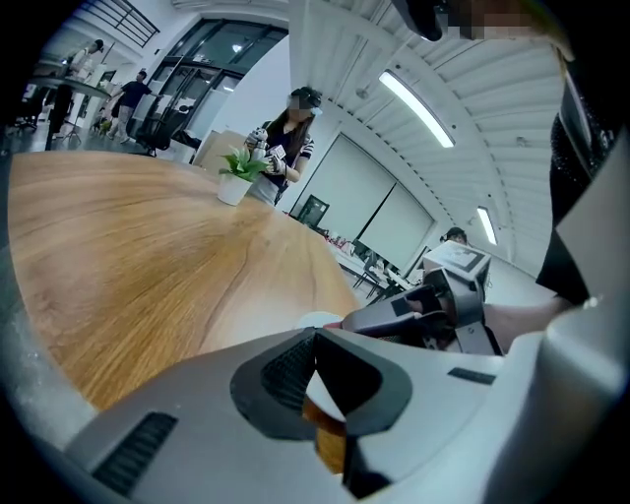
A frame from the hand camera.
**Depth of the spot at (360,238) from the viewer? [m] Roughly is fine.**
~3.6 m

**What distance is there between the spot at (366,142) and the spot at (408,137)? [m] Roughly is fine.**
~0.9 m

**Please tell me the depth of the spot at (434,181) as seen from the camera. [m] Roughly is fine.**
~2.6 m

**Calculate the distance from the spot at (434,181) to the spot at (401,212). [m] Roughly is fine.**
~1.1 m

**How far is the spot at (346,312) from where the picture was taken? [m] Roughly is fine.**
~0.3 m

